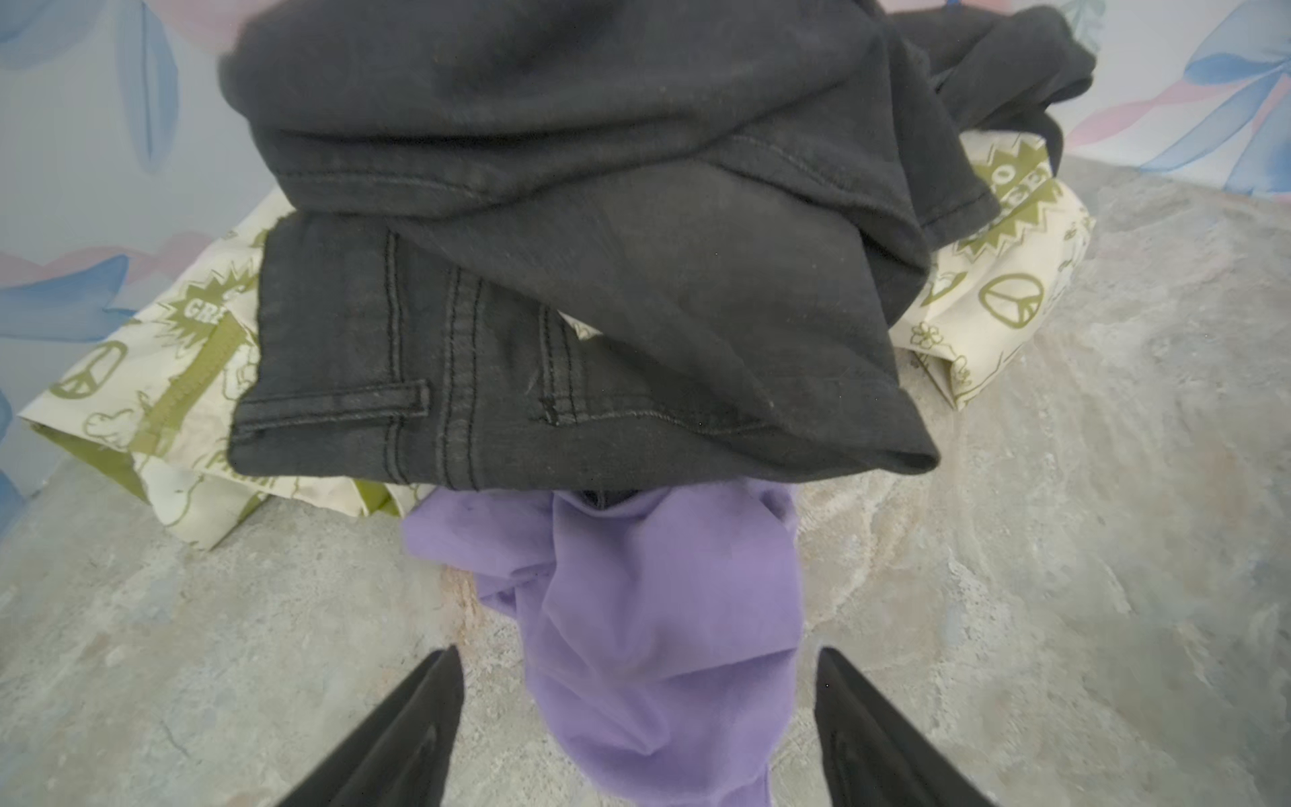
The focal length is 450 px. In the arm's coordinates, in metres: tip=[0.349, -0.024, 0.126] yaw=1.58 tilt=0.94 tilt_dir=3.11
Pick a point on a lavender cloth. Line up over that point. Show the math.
Lavender cloth: at (652, 592)
Going straight down, the gripper lands at: (622, 670)
Gap right in the picture ≈ 0.010 m
Gap up in the picture ≈ 0.021 m
Picture right, in the arm's axes = (cos(yaw), sin(yaw)) = (cos(1.58), sin(1.58)) = (-0.009, 1.000)
Picture up, in the arm's axes = (-sin(yaw), cos(yaw)) = (-1.000, -0.009)
Move = gap right × picture right + gap up × picture up = 0.010 × (-0.009, 1.000) + 0.021 × (-1.000, -0.009) = (-0.021, 0.010) m
New position = tip + move = (0.349, -0.024) + (-0.021, 0.010) = (0.328, -0.014) m
Distance to move = √((-0.021)² + 0.010²) = 0.023 m
Lined up before moving (within 0.02 m)? 0.023 ≥ 0.02, so no
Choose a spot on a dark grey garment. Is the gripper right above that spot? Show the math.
Dark grey garment: at (696, 175)
Going straight down, the gripper lands at: (622, 670)
Gap right in the picture ≈ 0.025 m
Gap up in the picture ≈ 0.154 m
Picture right, in the arm's axes = (cos(yaw), sin(yaw)) = (cos(1.58), sin(1.58)) = (-0.009, 1.000)
Picture up, in the arm's axes = (-sin(yaw), cos(yaw)) = (-1.000, -0.009)
Move = gap right × picture right + gap up × picture up = 0.025 × (-0.009, 1.000) + 0.154 × (-1.000, -0.009) = (-0.154, 0.024) m
New position = tip + move = (0.349, -0.024) + (-0.154, 0.024) = (0.195, 0.000) m
Distance to move = √((-0.154)² + 0.024²) = 0.156 m
Lined up (within 0.02 m)? 0.156 ≥ 0.02, so no
